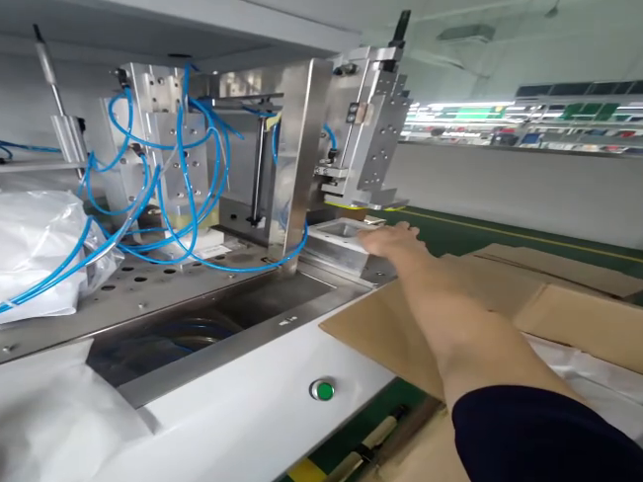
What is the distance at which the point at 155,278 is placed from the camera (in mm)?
437

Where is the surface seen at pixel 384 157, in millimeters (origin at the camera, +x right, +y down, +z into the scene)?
(97, -181, 594)

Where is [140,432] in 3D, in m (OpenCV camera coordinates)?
(-0.156, 0.225, 0.220)

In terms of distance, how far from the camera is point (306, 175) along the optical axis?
1.543ft

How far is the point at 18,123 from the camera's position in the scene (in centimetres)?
56.9

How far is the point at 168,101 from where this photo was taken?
458mm

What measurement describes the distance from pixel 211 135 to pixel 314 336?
0.419 meters

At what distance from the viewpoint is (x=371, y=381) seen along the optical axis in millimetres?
436

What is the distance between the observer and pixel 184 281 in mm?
438

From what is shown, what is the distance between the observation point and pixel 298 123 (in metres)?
0.422

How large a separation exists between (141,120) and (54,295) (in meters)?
0.351

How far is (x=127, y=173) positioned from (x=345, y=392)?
1.793 feet

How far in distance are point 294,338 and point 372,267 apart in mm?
291

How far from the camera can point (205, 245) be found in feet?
1.752

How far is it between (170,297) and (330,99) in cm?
46.5

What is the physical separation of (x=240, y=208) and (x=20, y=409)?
2.460 ft

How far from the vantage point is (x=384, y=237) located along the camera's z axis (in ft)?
1.785

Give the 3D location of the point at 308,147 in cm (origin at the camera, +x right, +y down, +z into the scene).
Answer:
(-2.2, -16.5, 45.5)
